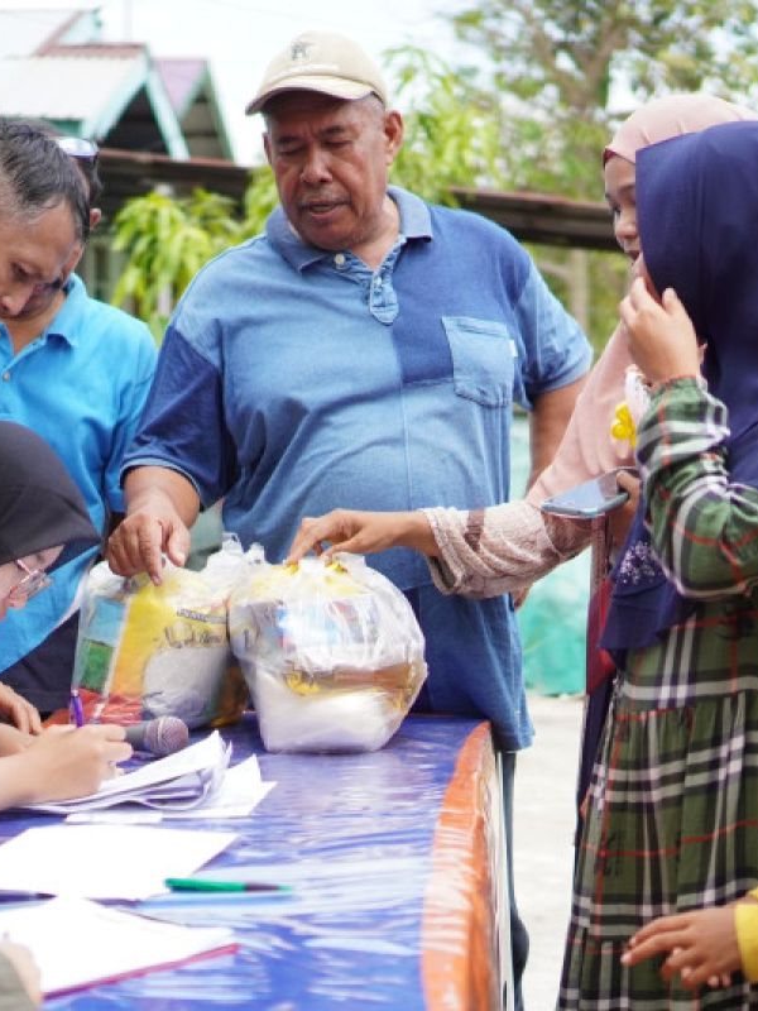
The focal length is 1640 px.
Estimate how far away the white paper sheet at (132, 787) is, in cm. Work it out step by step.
Edge pixels: (31, 809), (219, 733)
Real size across the line of sight ≈ 29.7 cm
Apparent size = sqrt((219 - 31)^2 + (809 - 733)^2) = 203 px
Distance = focal length * real size / apparent size = 1640 * 29.7 / 203 = 239.9 cm
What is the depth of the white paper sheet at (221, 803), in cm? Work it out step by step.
Edge pixels: (66, 821), (257, 759)
Real size across the line of sight ≈ 29.0 cm
Apparent size = sqrt((257 - 66)^2 + (821 - 759)^2) = 201 px
Distance = focal length * real size / apparent size = 1640 * 29.0 / 201 = 236.6 cm
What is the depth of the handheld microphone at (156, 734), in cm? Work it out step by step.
Edge pixels: (127, 742), (188, 729)
Real size across the line of sight ≈ 10.4 cm
Apparent size = sqrt((188 - 127)^2 + (742 - 729)^2) = 62 px
Distance = focal length * real size / apparent size = 1640 * 10.4 / 62 = 275.1 cm
